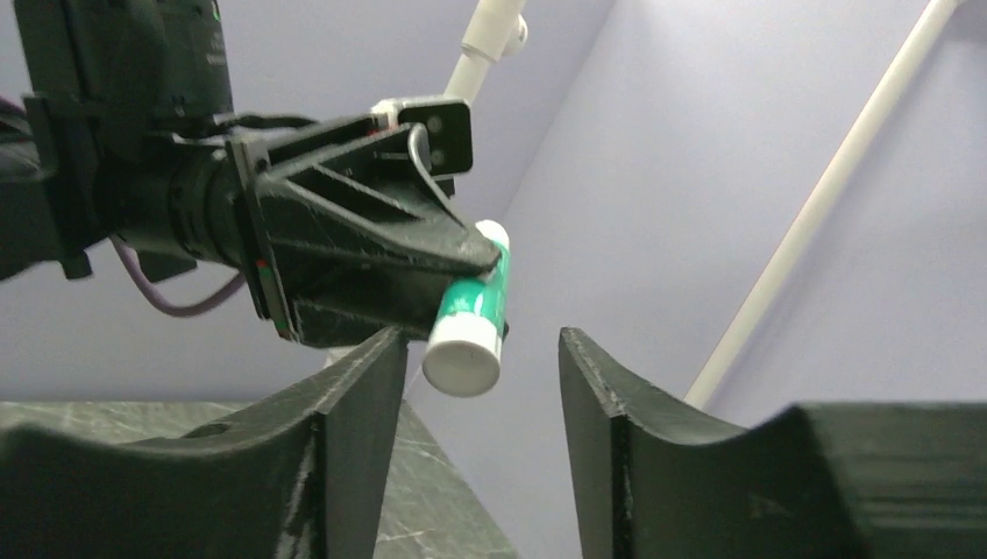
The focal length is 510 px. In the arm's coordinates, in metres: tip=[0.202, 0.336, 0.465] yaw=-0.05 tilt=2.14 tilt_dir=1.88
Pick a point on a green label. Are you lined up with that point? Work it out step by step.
Green label: pixel (474, 294)
Going straight down, the gripper lands at: (483, 340)
Error right in the image ≈ -0.009 m
Error up in the image ≈ -0.006 m, ignoring height (the point only appears above the landing spot because of the viewpoint)
Image right, in the arm's axes = (cos(yaw), sin(yaw)) = (cos(-0.05), sin(-0.05)) = (0.999, -0.050)
Image up, in the arm's axes = (-sin(yaw), cos(yaw)) = (0.050, 0.999)
Move = error right × image right + error up × image up = -0.009 × (0.999, -0.050) + (-0.006) × (0.050, 0.999) = (-0.009, -0.006) m
Goal = tip + move = (0.202, 0.336) + (-0.009, -0.006) = (0.193, 0.330) m
Length of the move = √((-0.009)² + (-0.006)²) = 0.011 m
Lined up (within 0.02 m)? 0.011 < 0.02, so yes
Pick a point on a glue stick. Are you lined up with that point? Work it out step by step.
Glue stick: pixel (461, 363)
Going straight down, the gripper lands at: (483, 340)
Error right in the image ≈ -0.005 m
Error up in the image ≈ -0.022 m
Image right, in the arm's axes = (cos(yaw), sin(yaw)) = (cos(-0.05), sin(-0.05)) = (0.999, -0.050)
Image up, in the arm's axes = (-sin(yaw), cos(yaw)) = (0.050, 0.999)
Move = error right × image right + error up × image up = -0.005 × (0.999, -0.050) + (-0.022) × (0.050, 0.999) = (-0.006, -0.022) m
Goal = tip + move = (0.202, 0.336) + (-0.006, -0.022) = (0.196, 0.314) m
Length of the move = √((-0.006)² + (-0.022)²) = 0.023 m
Lined up (within 0.02 m)? 0.023 ≥ 0.02, so no
